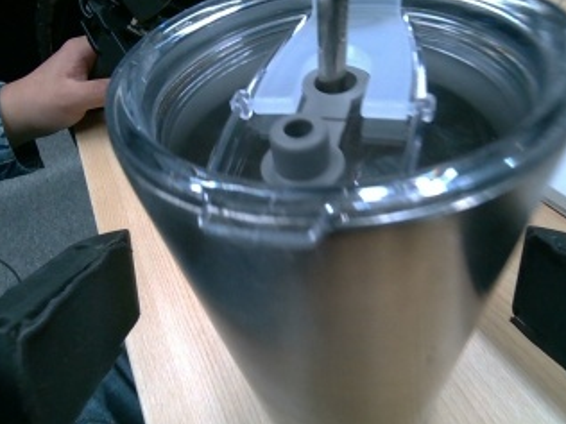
(1) Depth reading at the spot at pixel column 76, row 127? Tell me briefly.
Solution: The depth is 39.0 centimeters.
(2) Depth reading at the spot at pixel column 54, row 74? Tell me briefly.
Solution: The depth is 34.3 centimeters.
(3) Depth reading at the spot at pixel column 115, row 31? Tell me briefly.
Solution: The depth is 30.4 centimeters.
